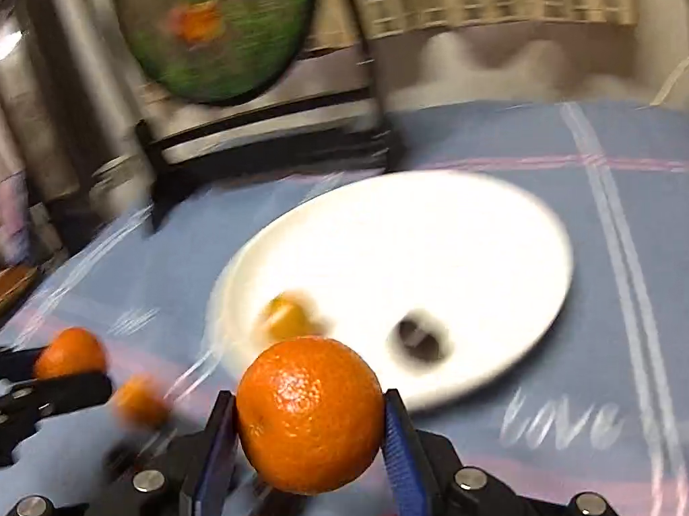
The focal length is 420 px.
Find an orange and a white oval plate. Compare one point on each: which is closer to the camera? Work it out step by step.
Orange: at (308, 402), depth: about 10.0 cm
White oval plate: at (469, 250), depth: about 30.2 cm
Depths: 10.0 < 30.2
Answer: orange
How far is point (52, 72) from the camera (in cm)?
116.7
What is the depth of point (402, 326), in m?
0.236
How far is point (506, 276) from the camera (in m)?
0.267
